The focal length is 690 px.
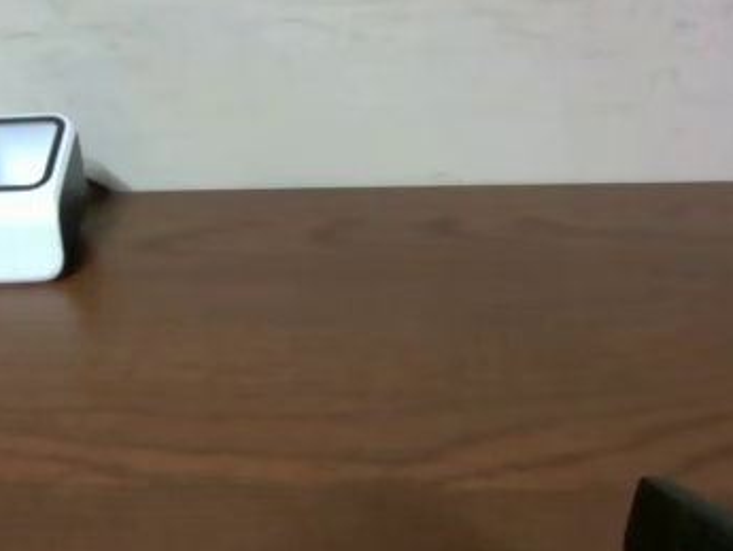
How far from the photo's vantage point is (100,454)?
0.326 metres

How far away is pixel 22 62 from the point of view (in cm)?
54.3

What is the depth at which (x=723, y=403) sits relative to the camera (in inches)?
15.11

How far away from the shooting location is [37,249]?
451 millimetres

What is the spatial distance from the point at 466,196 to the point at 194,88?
24.6 centimetres

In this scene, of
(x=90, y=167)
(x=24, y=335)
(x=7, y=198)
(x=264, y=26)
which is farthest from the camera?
(x=90, y=167)

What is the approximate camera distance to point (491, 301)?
0.464 m

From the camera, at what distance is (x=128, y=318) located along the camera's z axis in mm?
431

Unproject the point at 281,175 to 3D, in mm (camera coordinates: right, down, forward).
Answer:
(-77, -88, 610)

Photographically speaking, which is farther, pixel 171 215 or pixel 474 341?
pixel 171 215

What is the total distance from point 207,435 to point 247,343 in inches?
3.19

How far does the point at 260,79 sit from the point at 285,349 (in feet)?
0.863

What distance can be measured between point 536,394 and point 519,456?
5.0cm

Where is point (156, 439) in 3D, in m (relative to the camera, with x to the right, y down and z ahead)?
(-0.107, 0.084, 0.338)

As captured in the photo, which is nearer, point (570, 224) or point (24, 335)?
point (24, 335)

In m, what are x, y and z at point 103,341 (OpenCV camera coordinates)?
(-0.163, 0.041, 0.407)

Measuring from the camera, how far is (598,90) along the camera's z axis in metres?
0.597

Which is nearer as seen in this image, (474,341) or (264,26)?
(474,341)

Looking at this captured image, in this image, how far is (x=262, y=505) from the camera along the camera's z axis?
1.001ft

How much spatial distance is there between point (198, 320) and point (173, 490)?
144 millimetres

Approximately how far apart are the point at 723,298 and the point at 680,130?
20.1cm

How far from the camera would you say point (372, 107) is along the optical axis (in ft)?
1.926

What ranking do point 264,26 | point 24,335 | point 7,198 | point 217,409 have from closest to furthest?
point 217,409 < point 24,335 < point 7,198 < point 264,26
